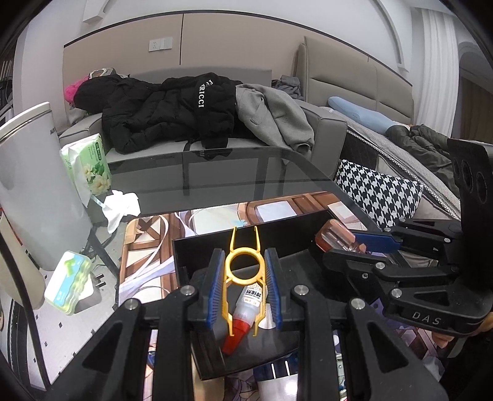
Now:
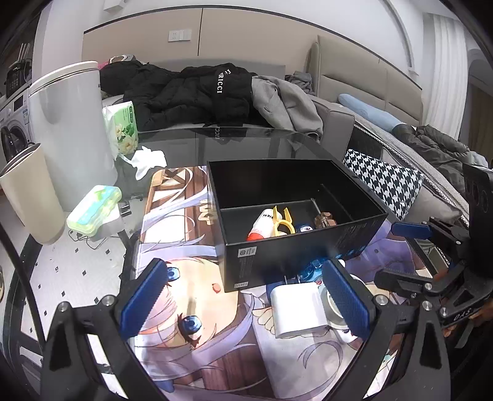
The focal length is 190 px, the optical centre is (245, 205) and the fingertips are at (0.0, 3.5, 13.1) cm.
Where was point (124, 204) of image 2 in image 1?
[97, 272]
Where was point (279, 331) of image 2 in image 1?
out of view
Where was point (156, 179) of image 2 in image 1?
[129, 233]
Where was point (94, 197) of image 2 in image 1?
[65, 270]
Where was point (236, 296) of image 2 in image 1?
[222, 381]
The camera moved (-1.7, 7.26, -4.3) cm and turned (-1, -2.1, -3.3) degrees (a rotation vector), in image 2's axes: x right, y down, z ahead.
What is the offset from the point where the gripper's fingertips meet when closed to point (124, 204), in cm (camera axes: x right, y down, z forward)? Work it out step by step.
Match in image 1: (97, 272)
Lens distortion: too large to triangulate
Depth ~ 22.8 cm
Right of the camera ~ -17.1 cm
Down from the camera ~ -0.1 cm
From the fingertips = (right, down, depth) - fingertips = (-17.1, -0.1, 22.8) - (0.0, 3.5, 13.1) = (-17.1, -3.6, 9.7) cm
If I closed now, would that point be between the fingertips? no
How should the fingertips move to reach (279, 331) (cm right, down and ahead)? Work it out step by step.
Match in image 1: out of view, so can't triangulate
Depth ~ 12.0 cm
Right of the camera ~ 2.6 cm
Down from the camera ~ 9.6 cm
From the fingertips = (right, down, depth) - fingertips = (2.6, 9.6, 12.0) - (0.0, 3.5, 13.1) = (2.6, 6.1, -1.1) cm
If I closed now, would that point be between the fingertips? no
